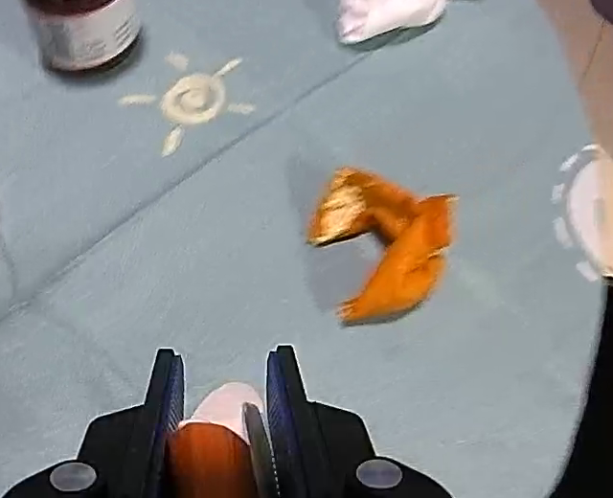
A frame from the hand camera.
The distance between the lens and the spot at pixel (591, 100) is 1090 millimetres.
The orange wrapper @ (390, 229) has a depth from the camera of 198 millimetres.
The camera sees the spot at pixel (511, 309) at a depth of 211 millimetres.
